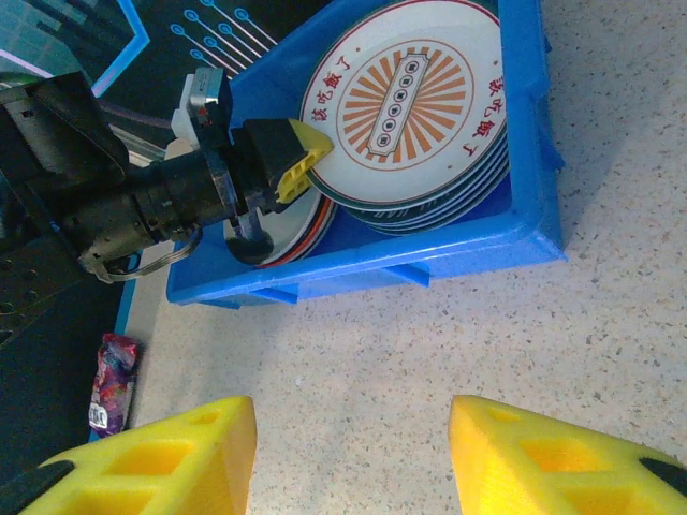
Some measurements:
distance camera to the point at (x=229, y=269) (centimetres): 48
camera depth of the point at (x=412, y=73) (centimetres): 33
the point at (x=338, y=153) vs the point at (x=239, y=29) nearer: point at (x=338, y=153)
